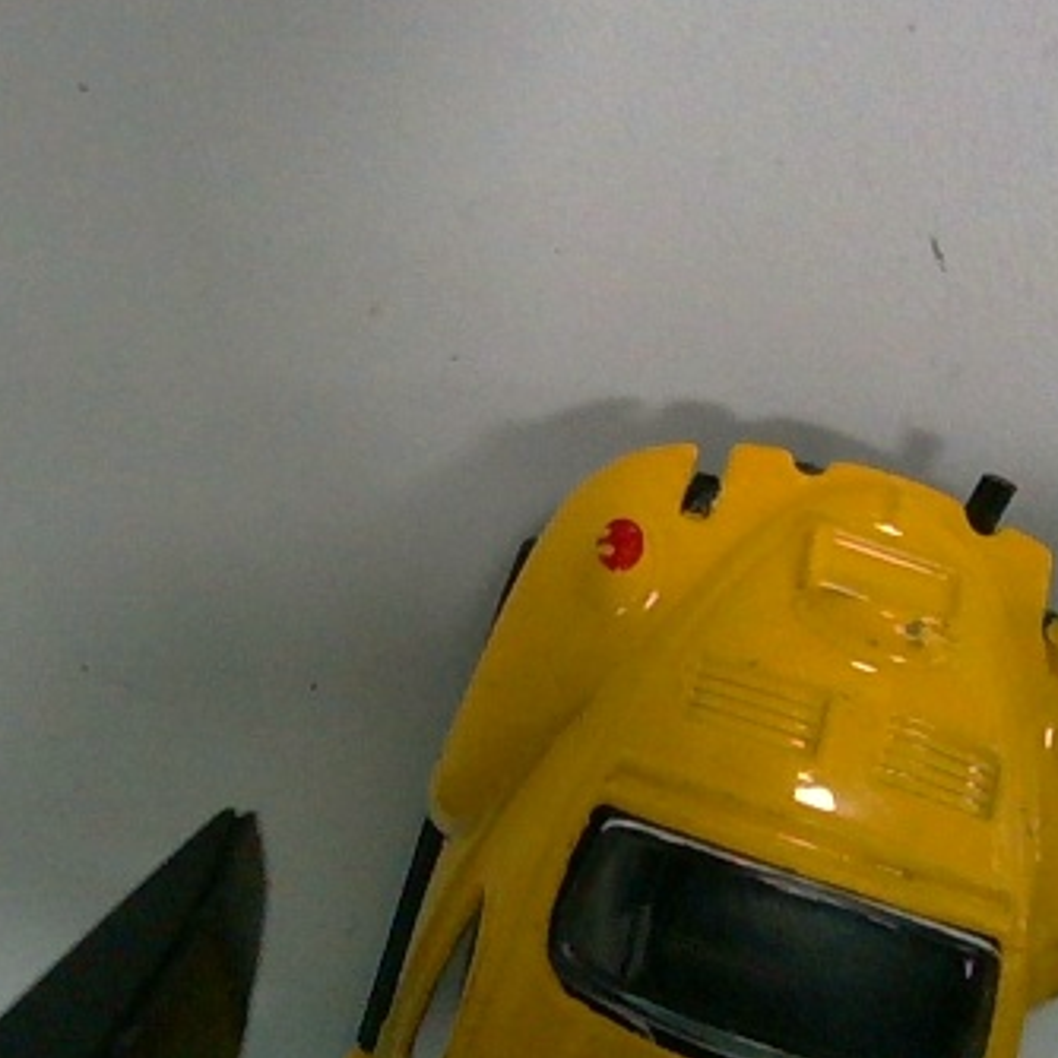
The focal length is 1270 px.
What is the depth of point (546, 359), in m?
0.093
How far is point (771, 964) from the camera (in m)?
0.071
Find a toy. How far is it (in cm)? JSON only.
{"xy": [777, 828], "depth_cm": 7.1}
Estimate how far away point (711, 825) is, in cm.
7.1
